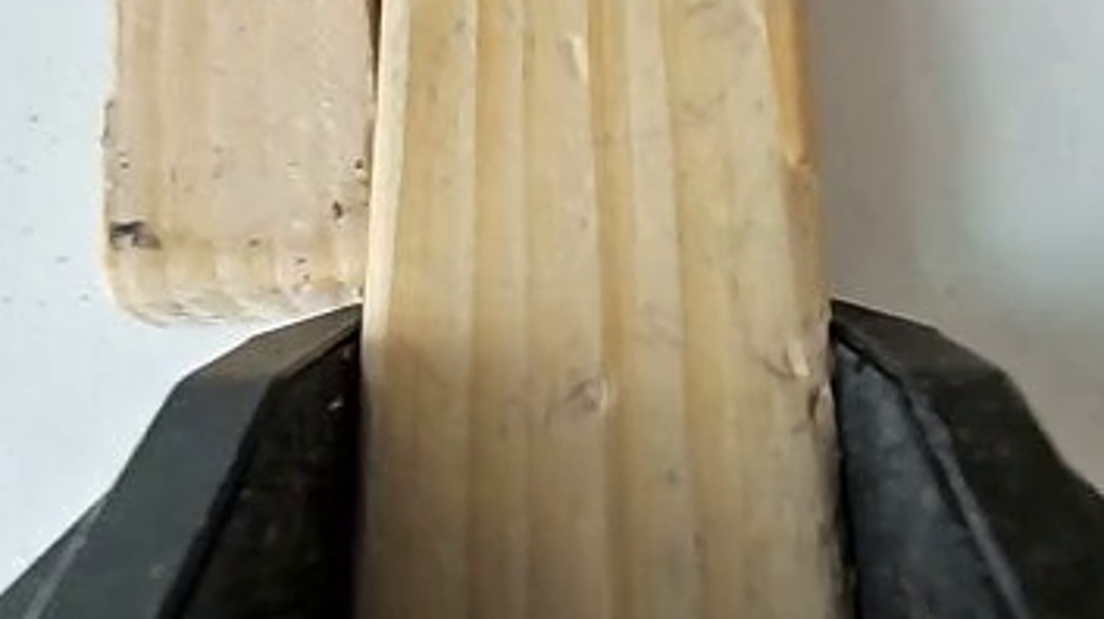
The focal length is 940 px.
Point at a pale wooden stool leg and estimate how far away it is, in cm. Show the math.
Position in the image: (586, 236)
Edge pixels: (376, 134), (808, 134)
Size in pixels = 808 − 376 = 432 px
Physical size ≈ 4.0 cm
Depth = focal length × physical size ÷ size in pixels = 940 × 4.0 ÷ 432 = 8.7 cm
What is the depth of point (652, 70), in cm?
8.9
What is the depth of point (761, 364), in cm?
8.0
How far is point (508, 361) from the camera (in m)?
0.082
